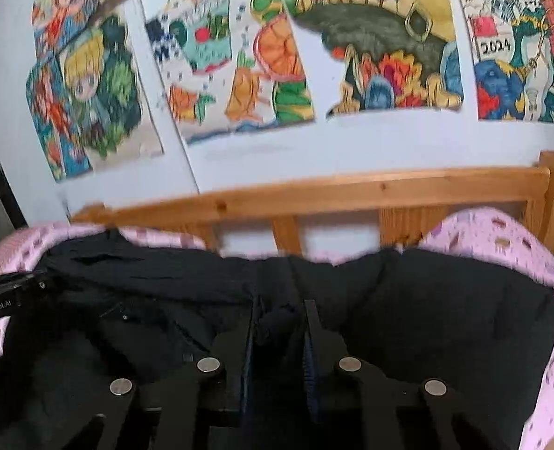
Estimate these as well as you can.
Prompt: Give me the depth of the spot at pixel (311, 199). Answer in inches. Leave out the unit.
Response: 17.6

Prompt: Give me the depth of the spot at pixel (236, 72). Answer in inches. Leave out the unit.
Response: 16.9

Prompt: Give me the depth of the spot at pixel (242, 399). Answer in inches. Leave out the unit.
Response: 2.6

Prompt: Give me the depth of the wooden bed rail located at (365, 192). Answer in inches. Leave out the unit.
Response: 16.3

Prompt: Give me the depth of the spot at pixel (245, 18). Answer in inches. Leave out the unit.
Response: 14.7

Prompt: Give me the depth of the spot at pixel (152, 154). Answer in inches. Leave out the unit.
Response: 21.8

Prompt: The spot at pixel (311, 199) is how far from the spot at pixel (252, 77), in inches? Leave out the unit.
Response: 8.9

